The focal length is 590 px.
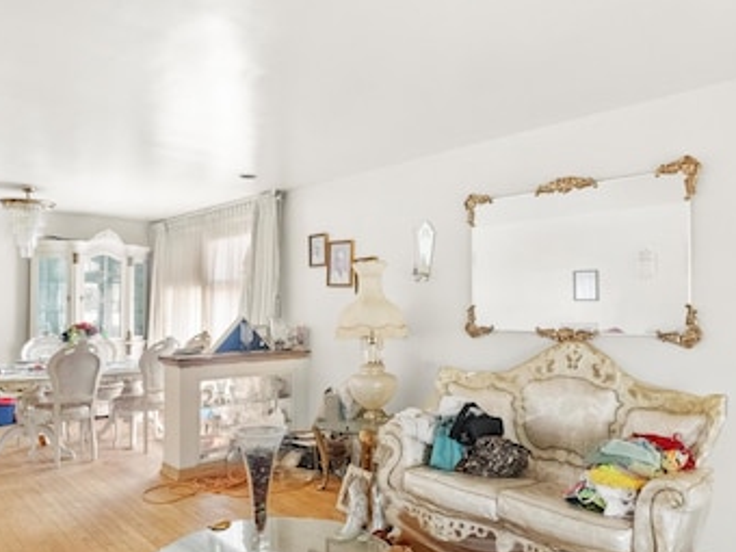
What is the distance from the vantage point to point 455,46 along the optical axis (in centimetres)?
247

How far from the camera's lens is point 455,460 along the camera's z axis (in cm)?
306

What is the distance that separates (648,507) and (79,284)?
21.3 ft

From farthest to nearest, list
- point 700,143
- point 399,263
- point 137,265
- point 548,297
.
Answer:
1. point 137,265
2. point 399,263
3. point 548,297
4. point 700,143

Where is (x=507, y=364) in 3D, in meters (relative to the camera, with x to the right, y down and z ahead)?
(0.89, 0.56, 3.66)

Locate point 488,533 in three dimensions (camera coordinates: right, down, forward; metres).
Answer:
(0.58, 1.24, 2.77)

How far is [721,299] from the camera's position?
278cm

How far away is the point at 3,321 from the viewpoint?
6785 mm

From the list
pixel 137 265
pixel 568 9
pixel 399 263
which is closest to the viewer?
pixel 568 9

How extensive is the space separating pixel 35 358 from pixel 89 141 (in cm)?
304

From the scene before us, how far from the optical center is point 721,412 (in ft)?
8.43

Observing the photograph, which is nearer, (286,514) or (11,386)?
(286,514)

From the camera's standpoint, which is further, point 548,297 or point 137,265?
point 137,265

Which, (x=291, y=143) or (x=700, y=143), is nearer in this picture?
(x=700, y=143)

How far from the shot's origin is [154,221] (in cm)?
775

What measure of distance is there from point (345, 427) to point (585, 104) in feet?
8.46

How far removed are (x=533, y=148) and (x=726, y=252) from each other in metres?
1.26

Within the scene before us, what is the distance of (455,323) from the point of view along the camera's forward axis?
3.99 metres

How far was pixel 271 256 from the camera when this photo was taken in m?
5.51

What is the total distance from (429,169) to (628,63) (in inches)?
70.0

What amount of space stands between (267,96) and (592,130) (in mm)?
1789

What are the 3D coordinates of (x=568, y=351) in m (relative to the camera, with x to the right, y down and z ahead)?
(1.12, 0.43, 3.21)

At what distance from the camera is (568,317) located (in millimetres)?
3314
